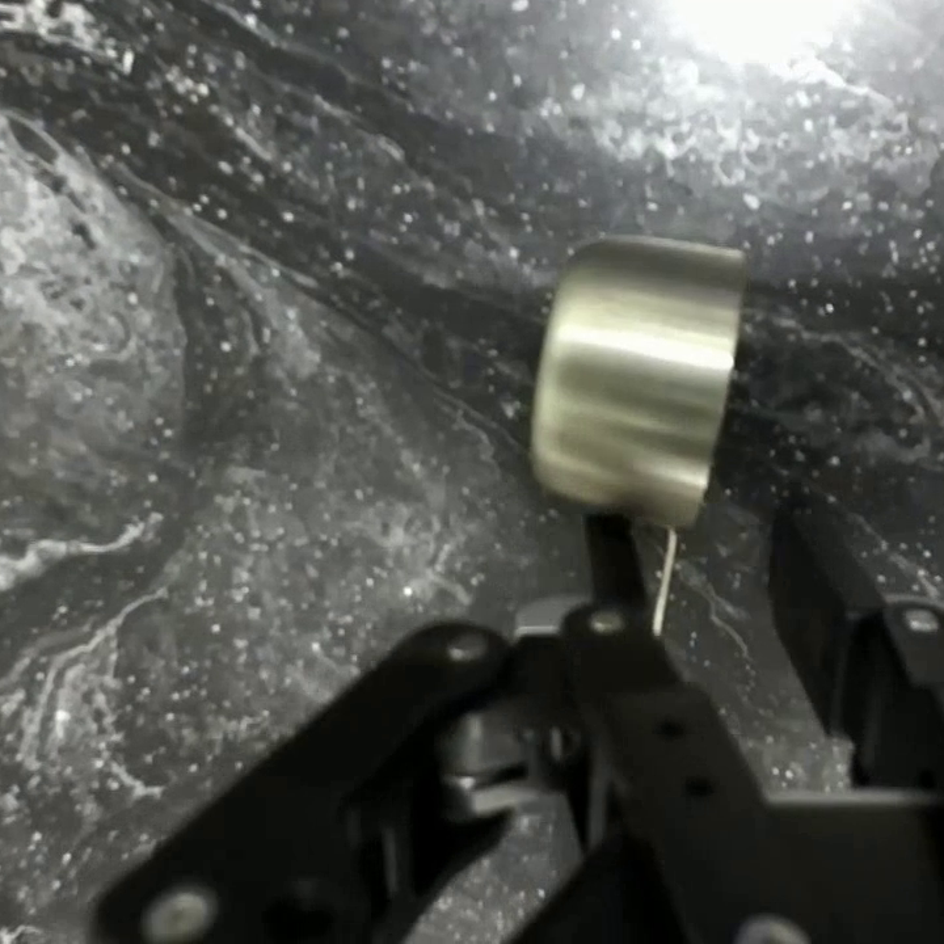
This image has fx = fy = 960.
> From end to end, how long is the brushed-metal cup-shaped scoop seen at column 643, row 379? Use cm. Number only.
4.0
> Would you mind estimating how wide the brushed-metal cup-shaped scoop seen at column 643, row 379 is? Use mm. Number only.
26
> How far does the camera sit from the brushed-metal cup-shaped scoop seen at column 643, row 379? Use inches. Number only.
5.2
